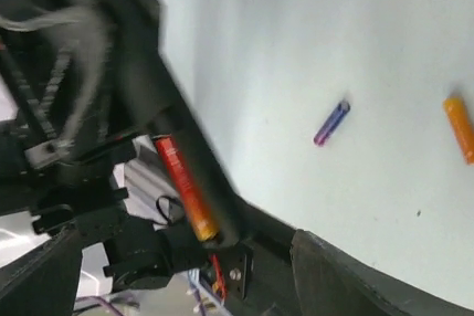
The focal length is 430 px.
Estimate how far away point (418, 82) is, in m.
0.294
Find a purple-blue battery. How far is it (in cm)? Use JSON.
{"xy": [343, 108], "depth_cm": 34.6}
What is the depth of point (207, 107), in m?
0.545
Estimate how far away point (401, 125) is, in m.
0.310
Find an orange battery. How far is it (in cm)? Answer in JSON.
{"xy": [467, 139], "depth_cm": 26.3}
